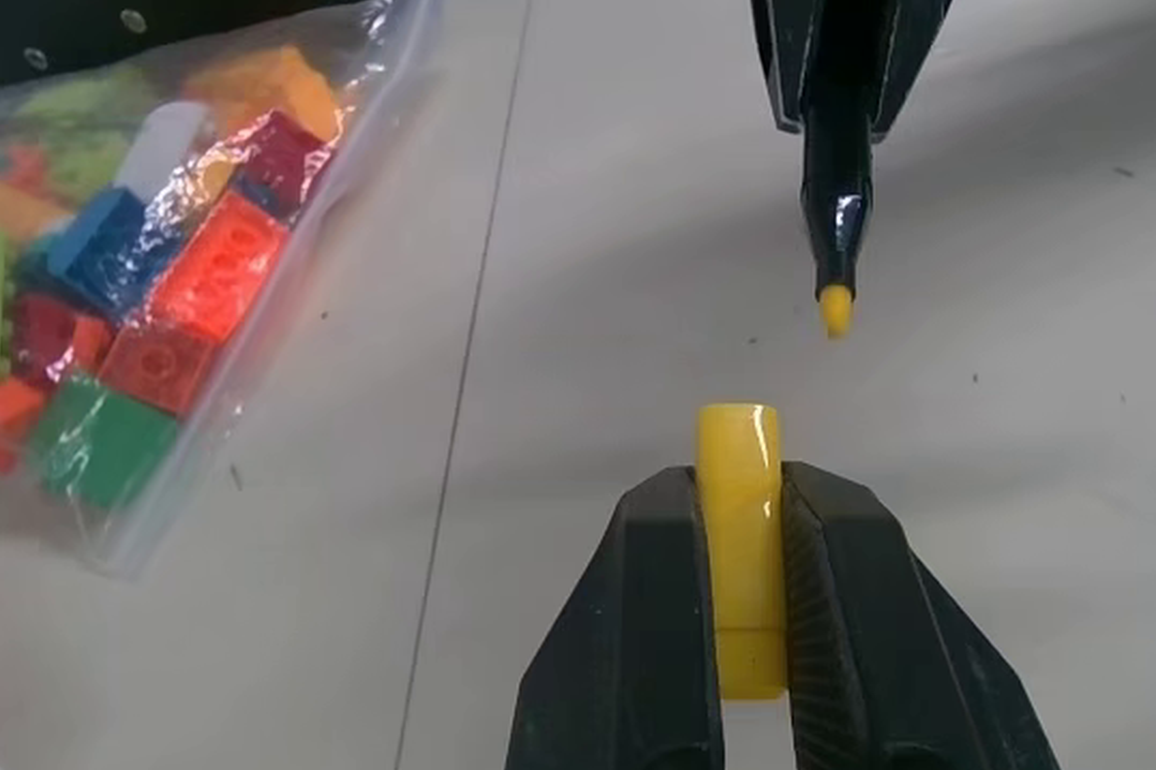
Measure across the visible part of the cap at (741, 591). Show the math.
True size ≈ 3.2 cm
Opposite edges: (736, 403), (745, 699)
Size in the image = √((745 - 736)² + (699 - 403)²) = 296 px
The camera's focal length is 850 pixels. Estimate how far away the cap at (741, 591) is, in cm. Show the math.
Distance = focal length · true size / size in the image = 850 · 3.2 / 296 = 9.2 cm
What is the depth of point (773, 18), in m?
0.11
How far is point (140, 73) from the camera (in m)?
0.42
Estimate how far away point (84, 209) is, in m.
0.33
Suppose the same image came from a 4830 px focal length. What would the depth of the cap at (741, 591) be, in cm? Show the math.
Distance = focal length · true size / size in the image = 4830 · 3.2 / 296 = 52.2 cm
